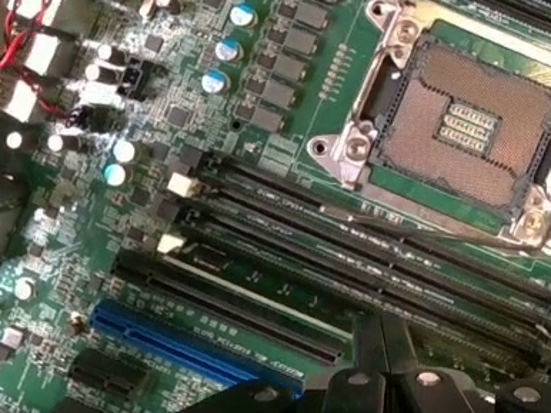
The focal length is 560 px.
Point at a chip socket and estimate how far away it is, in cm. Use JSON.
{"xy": [468, 127], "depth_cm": 20.9}
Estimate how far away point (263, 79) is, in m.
0.211
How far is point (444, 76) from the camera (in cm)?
20.7
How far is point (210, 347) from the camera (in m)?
0.207
